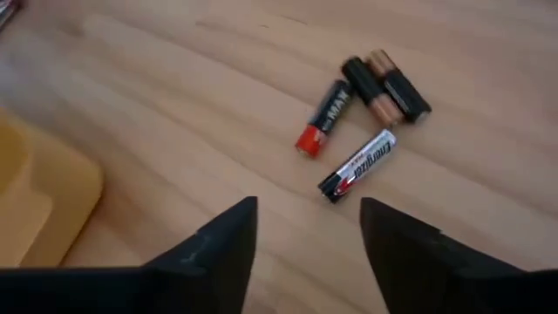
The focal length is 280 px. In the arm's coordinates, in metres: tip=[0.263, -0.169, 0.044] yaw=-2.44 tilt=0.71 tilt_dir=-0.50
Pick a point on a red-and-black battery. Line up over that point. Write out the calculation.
Red-and-black battery: pixel (312, 139)
Spot straight below the gripper: (328, 220)
Offset right in the picture ~ -0.007 m
Offset up in the picture ~ 0.045 m
Picture right, in the arm's axes = (cos(yaw), sin(yaw)) = (cos(-2.44), sin(-2.44)) = (-0.764, -0.645)
Picture up, in the arm's axes = (-sin(yaw), cos(yaw)) = (0.645, -0.764)
Move = offset right * picture right + offset up * picture up = -0.007 * (-0.764, -0.645) + 0.045 * (0.645, -0.764) = (0.034, -0.030) m
Target = tip + move = (0.263, -0.169) + (0.034, -0.030) = (0.297, -0.199) m
Length of the move = sqrt(0.034**2 + (-0.030)**2) = 0.045 m
Already lined up (within 0.02 m)? 0.045 >= 0.02, so no
